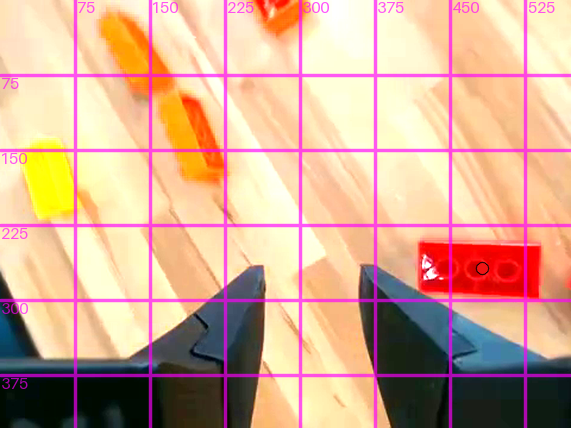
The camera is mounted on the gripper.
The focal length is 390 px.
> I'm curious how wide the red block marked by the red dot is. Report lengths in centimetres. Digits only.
3.1
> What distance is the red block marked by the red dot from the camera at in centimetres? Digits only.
22.1
